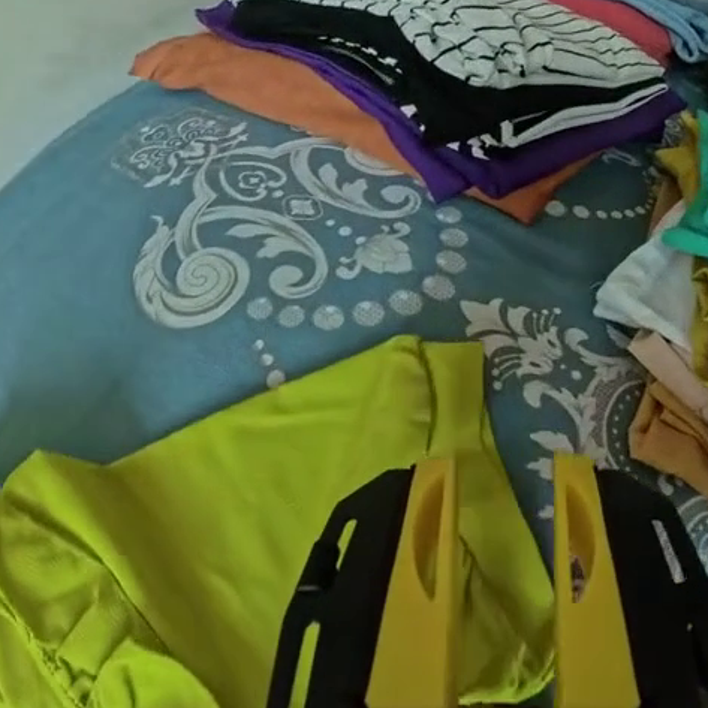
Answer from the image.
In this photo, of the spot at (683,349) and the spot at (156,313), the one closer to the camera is the spot at (683,349).
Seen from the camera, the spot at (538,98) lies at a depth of 29.0 cm.
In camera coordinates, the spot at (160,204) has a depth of 37.6 cm.
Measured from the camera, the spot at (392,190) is 36.5 cm away.
